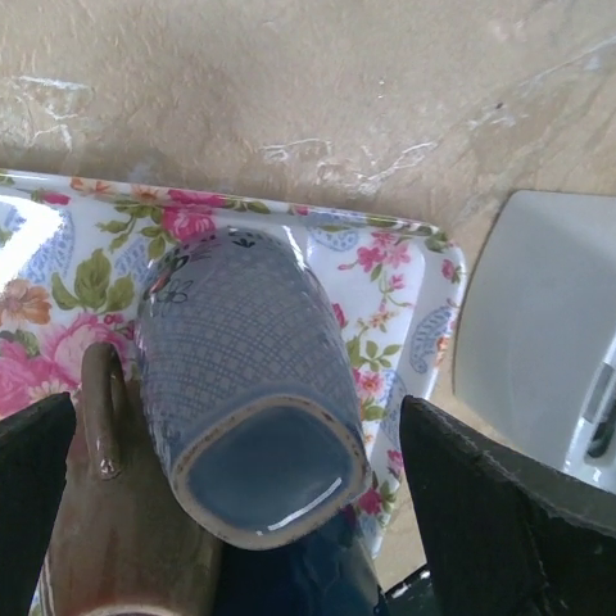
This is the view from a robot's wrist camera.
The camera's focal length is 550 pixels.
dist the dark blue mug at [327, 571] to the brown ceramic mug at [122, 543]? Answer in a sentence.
It comes to 7.9 centimetres.
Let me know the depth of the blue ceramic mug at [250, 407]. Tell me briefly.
Close to 11.9 centimetres.
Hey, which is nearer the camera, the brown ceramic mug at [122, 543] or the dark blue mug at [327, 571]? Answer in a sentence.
Pretty sure it's the brown ceramic mug.
